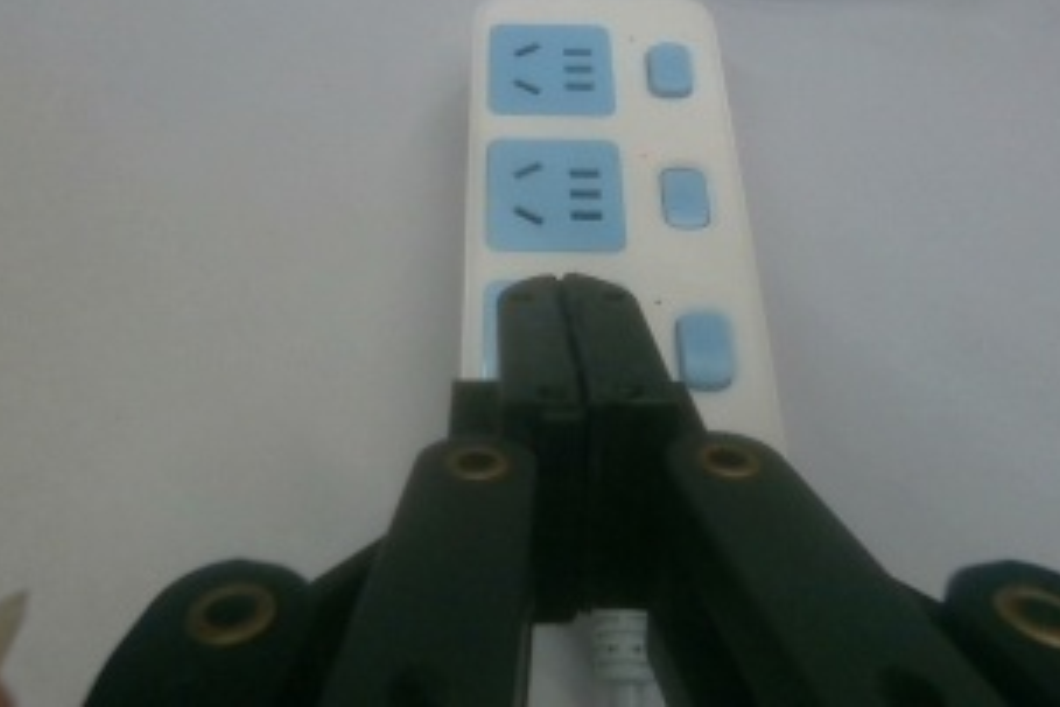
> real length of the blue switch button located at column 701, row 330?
About 1.8 cm.
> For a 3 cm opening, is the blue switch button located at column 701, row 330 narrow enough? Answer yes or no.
Yes.
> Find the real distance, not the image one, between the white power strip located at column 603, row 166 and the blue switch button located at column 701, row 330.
About 5.0 cm.
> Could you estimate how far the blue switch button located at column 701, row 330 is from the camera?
About 17.3 cm.
